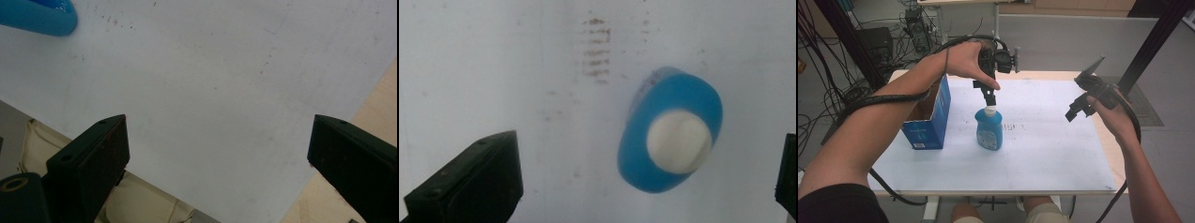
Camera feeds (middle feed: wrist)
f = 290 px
1. Estimate the camera's range to the bottle near column 669, row 130.
(a) 1 in
(b) 6 in
(c) 3 in
b
2. Along its longest axis, how long is the bottle near column 669, row 130? In inches, please. No need to be exact.
3 in
